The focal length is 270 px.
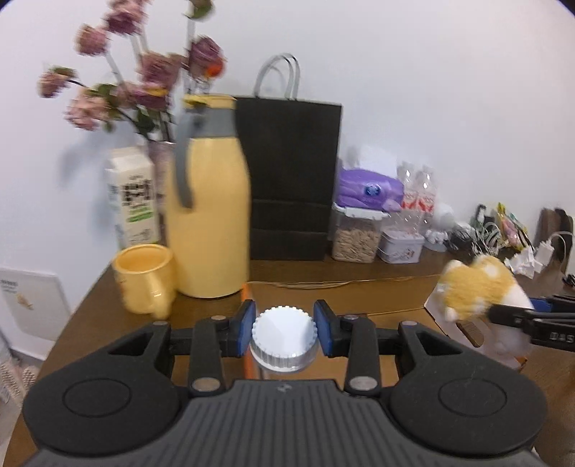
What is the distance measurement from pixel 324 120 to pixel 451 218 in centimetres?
45.7

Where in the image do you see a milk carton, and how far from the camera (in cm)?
(133, 200), 41.8 cm

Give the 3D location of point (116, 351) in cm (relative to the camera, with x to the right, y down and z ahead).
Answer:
(-5.7, 3.8, 7.2)

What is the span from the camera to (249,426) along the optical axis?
46 mm

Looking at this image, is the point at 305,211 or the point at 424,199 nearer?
the point at 305,211

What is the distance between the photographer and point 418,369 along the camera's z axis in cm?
6.2

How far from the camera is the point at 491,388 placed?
0.05 meters

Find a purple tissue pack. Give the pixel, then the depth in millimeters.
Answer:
(370, 189), 502 millimeters

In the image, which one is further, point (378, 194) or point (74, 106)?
point (378, 194)

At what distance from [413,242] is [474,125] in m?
0.44

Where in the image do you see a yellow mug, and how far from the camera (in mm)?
(145, 282), 337 mm

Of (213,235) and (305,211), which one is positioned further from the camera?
(305,211)

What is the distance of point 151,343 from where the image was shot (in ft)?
0.25

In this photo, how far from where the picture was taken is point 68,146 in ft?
1.63

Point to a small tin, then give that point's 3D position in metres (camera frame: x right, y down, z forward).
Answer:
(401, 246), at (0.264, 0.014, 0.573)

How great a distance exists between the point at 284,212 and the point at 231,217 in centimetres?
16.5

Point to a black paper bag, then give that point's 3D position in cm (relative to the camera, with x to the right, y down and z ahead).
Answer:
[291, 179], at (1.1, -11.8, 50.9)

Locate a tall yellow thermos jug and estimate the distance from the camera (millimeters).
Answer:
(212, 215), 368 millimeters

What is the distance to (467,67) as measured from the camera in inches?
20.43

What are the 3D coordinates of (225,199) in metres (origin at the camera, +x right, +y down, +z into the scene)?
(-0.085, -0.058, 0.371)

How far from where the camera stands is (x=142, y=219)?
17.45 inches

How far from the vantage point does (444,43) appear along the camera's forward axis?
19.22 inches

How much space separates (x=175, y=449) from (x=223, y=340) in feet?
0.20
